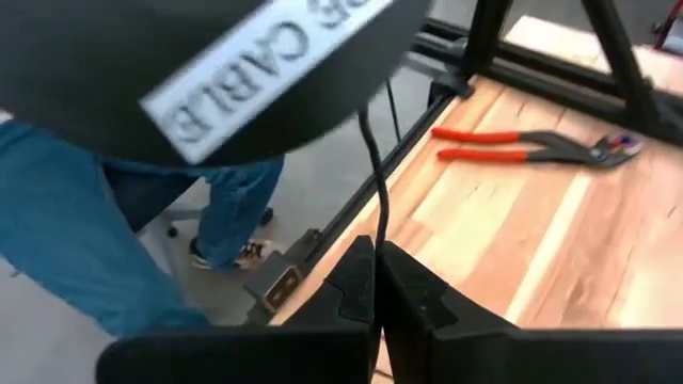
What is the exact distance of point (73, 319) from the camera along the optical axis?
113.8 centimetres

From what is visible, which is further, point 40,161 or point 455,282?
point 40,161

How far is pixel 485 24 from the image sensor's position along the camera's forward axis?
0.457 metres

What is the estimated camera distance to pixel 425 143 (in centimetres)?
45.8

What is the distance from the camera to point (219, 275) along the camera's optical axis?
1148mm

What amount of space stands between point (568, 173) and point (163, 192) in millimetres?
750

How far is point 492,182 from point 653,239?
169 millimetres

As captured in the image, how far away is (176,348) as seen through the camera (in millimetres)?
35

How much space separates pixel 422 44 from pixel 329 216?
31.68 inches

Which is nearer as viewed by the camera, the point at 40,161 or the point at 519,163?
the point at 519,163

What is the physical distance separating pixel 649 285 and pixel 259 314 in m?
0.388

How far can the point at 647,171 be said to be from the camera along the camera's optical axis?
408 mm

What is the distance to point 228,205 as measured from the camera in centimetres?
80.5

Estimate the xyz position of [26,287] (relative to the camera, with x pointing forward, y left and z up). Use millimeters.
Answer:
(1217, 1127, -333)

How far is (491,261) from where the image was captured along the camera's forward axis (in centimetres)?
36.4

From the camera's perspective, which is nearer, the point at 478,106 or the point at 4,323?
the point at 478,106

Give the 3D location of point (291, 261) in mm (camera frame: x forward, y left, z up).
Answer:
(333, 49, -66)
